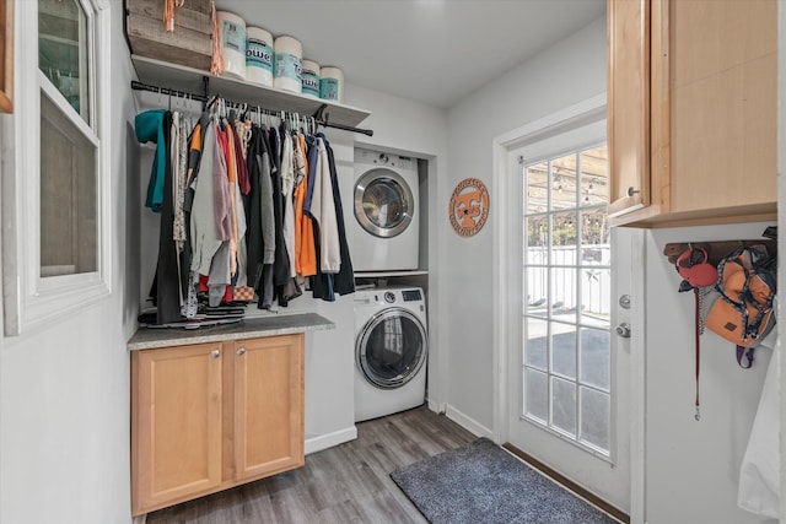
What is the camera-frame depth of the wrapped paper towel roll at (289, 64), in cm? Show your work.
Opposite edges: (287, 35), (287, 91)
Real span across the line of sight ≈ 30.2 cm
Apparent span = 91 - 35 = 56 px
Focal length ≈ 350 px
Distance from the camera = focal length * real span / apparent span = 350 * 30.2 / 56 = 188.8 cm
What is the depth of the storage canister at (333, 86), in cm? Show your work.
Opposite edges: (332, 66), (331, 101)
Real span across the line of sight ≈ 21.2 cm
Apparent span = sqrt((332 - 331)^2 + (101 - 66)^2) = 35 px
Distance from the camera = focal length * real span / apparent span = 350 * 21.2 / 35 = 212.0 cm
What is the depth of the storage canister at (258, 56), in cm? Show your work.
Opposite edges: (260, 28), (259, 84)
Real span across the line of sight ≈ 28.8 cm
Apparent span = sqrt((260 - 259)^2 + (84 - 28)^2) = 56 px
Distance from the camera = focal length * real span / apparent span = 350 * 28.8 / 56 = 180.0 cm
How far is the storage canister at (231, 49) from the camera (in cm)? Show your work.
Opposite edges: (230, 12), (237, 78)
Real span across the line of sight ≈ 32.1 cm
Apparent span = sqrt((237 - 230)^2 + (78 - 12)^2) = 66 px
Distance from the camera = focal length * real span / apparent span = 350 * 32.1 / 66 = 170.2 cm
